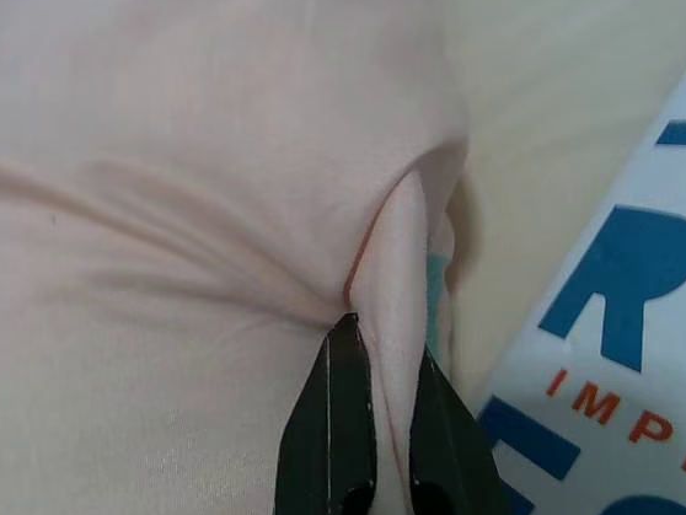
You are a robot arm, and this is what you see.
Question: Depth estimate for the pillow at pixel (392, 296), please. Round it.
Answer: About 8 cm from the camera.

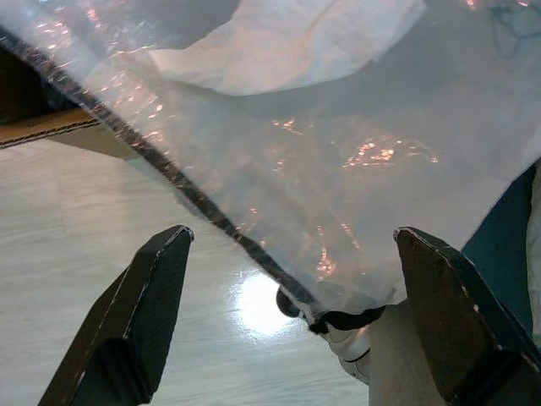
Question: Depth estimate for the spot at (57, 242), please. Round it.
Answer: About 60 cm from the camera.

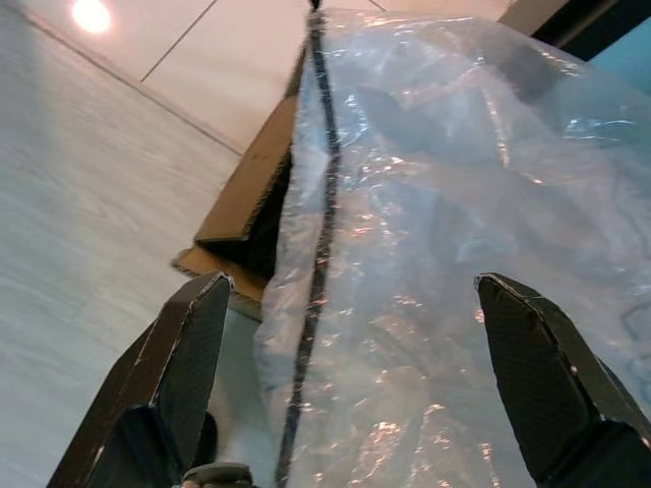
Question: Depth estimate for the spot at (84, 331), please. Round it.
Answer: About 57 cm from the camera.

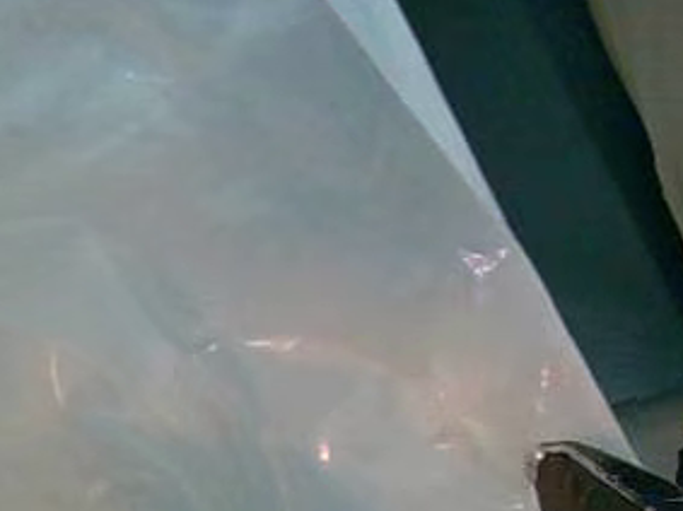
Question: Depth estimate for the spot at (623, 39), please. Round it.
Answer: About 48 cm from the camera.

